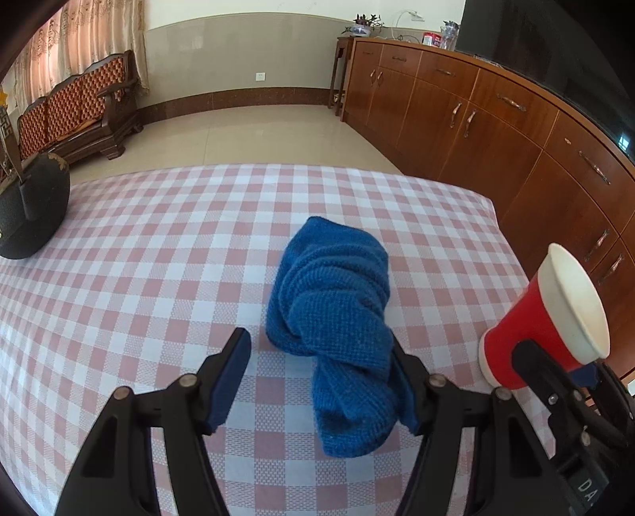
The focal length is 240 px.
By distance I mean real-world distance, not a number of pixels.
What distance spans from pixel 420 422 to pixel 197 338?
11.7 cm

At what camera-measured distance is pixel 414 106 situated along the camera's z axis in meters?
0.94

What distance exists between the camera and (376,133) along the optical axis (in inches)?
52.02

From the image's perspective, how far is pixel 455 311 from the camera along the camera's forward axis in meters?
0.15

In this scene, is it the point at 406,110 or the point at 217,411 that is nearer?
the point at 217,411

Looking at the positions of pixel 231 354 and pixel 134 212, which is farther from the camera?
pixel 134 212

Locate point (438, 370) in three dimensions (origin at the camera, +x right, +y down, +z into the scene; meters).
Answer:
(0.076, 0.059, 0.120)

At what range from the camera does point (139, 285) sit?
139mm

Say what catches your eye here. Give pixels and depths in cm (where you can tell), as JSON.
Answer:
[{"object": "pink-and-white checked tablecloth", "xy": [159, 258], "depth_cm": 15.5}, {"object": "cup", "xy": [522, 321]}, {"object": "rolled blue cloth", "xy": [333, 294], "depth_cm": 8.6}, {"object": "wooden sofa", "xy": [76, 115]}]

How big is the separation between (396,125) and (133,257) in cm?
140.3

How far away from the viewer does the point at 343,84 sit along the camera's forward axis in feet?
5.11

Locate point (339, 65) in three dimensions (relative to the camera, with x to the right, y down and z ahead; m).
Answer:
(0.263, -1.841, 1.588)

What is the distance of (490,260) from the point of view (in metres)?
0.18

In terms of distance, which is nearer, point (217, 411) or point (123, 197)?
point (217, 411)

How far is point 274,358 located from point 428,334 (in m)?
0.09

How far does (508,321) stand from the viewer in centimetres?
10.4

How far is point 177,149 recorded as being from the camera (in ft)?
4.09
